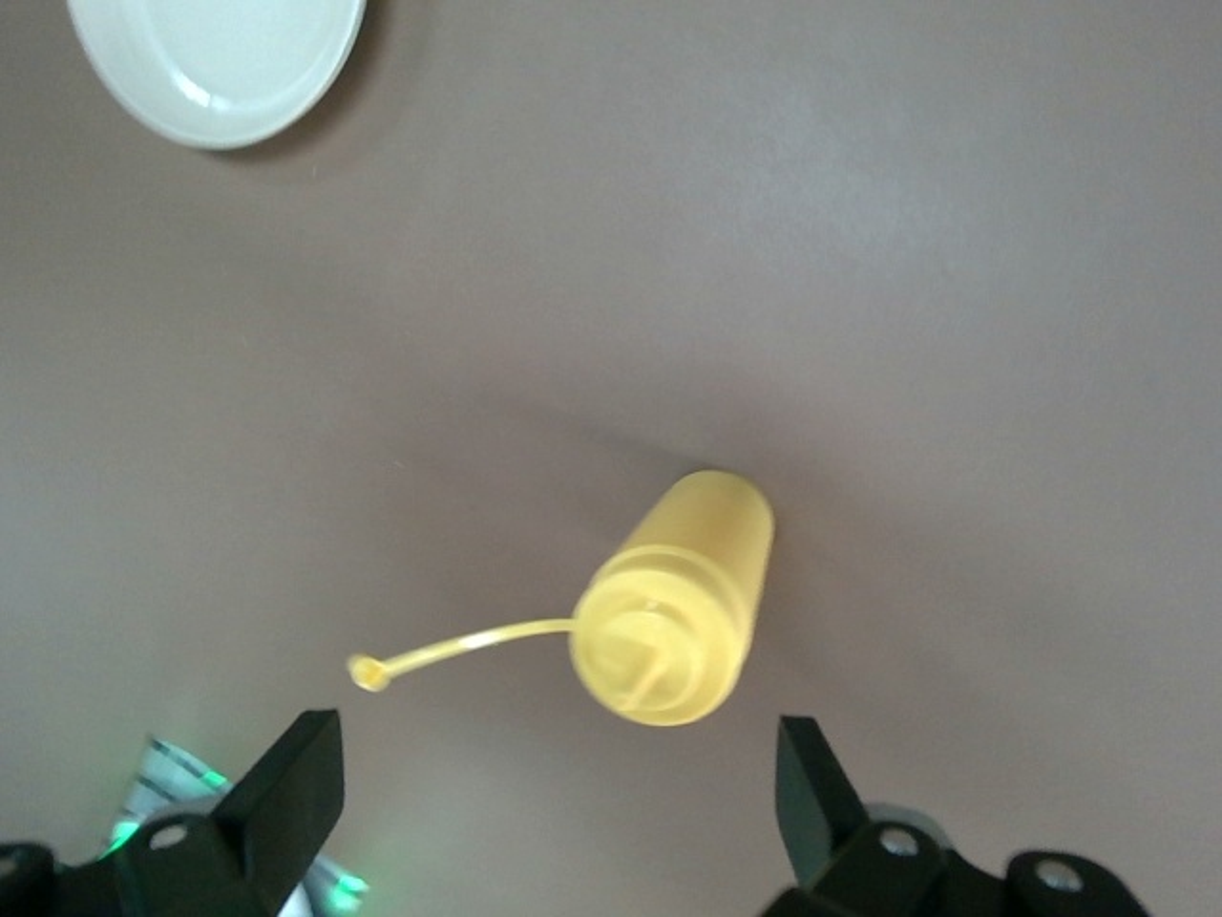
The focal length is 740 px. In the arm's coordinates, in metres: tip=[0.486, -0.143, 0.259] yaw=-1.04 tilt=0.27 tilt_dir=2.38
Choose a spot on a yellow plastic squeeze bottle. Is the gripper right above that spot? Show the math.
Yellow plastic squeeze bottle: pixel (659, 629)
Going straight down, the gripper lands at: (653, 582)
Offset right in the image ≈ 0.003 m
Offset up in the image ≈ -0.015 m
Image right, in the arm's axes = (cos(yaw), sin(yaw)) = (cos(-1.04), sin(-1.04)) = (0.506, -0.862)
Image up, in the arm's axes = (-sin(yaw), cos(yaw)) = (0.862, 0.506)
Move = offset right * image right + offset up * image up = 0.003 * (0.506, -0.862) + (-0.015) * (0.862, 0.506) = (-0.011, -0.010) m
Goal = tip + move = (0.486, -0.143) + (-0.011, -0.010) = (0.475, -0.153) m
Distance to move = sqrt((-0.011)^2 + (-0.010)^2) = 0.015 m
Lined up (within 0.02 m)? 0.015 < 0.02, so yes
